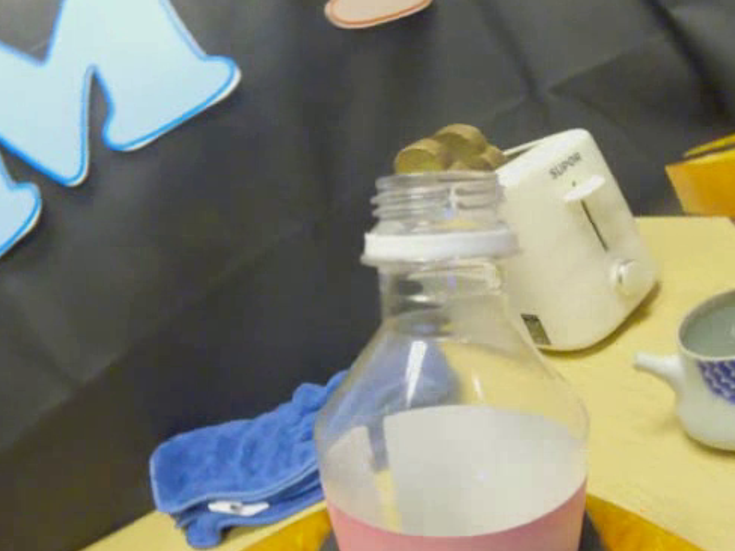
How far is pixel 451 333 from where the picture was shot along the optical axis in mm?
95

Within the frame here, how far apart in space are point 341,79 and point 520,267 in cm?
30.9

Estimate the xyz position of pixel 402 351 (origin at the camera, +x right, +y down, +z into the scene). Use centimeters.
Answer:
(0.7, 1.8, 9.7)

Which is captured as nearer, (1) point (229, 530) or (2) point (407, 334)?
(2) point (407, 334)

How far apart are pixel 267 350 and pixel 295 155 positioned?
0.231m

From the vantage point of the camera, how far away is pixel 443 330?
96 millimetres

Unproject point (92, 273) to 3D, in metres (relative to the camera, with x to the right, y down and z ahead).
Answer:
(-0.294, -0.006, 0.452)

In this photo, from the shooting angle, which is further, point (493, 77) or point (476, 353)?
point (493, 77)

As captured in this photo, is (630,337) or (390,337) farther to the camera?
(630,337)

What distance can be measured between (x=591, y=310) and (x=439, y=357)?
309mm

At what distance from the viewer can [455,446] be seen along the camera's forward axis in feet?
0.282

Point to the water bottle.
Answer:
[452, 449]

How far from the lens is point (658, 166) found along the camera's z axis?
1.686ft

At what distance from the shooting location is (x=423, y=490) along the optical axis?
0.282 feet

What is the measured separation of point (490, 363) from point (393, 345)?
0.81 inches

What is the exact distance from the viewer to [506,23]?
0.469 metres

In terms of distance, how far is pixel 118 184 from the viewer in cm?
44.6

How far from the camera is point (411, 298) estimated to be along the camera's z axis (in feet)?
0.320
